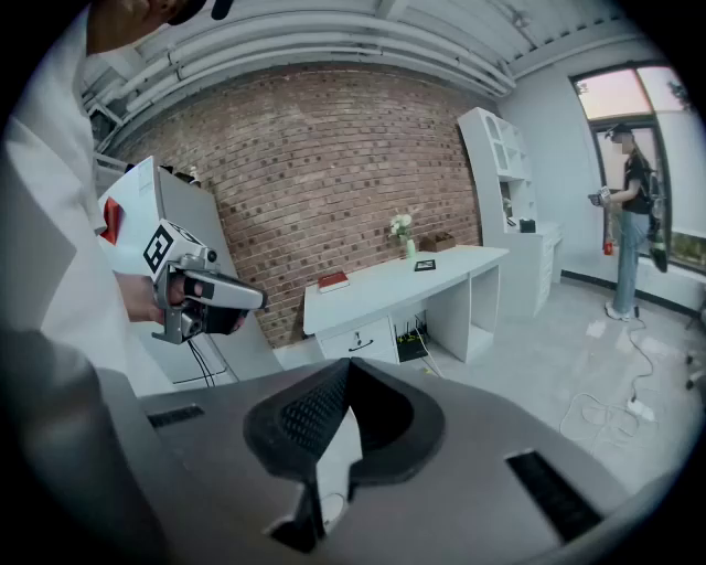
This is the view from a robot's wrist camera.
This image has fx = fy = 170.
1. So how far away from us is point (423,348) in this picture? Reply in plain English.
The camera sees point (423,348) at a depth of 1.249m.
2. So how far away from us is point (269,326) in this picture? Reply in plain English.
The camera sees point (269,326) at a depth of 1.119m.
3. So how far away from us is point (376,125) in this picture? Reply in plain English.
The camera sees point (376,125) at a depth of 0.989m.
